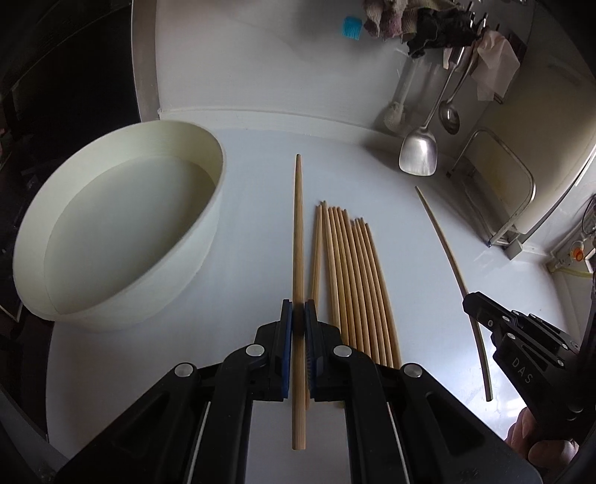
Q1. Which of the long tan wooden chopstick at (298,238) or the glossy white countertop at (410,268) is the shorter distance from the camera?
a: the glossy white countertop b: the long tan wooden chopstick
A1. b

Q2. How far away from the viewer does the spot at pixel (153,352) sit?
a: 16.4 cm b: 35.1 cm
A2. a

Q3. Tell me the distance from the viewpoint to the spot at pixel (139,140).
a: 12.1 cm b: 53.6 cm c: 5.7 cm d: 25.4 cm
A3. d

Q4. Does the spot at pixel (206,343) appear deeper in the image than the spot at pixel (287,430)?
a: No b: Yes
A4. b

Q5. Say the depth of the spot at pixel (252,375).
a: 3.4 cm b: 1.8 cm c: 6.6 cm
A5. c

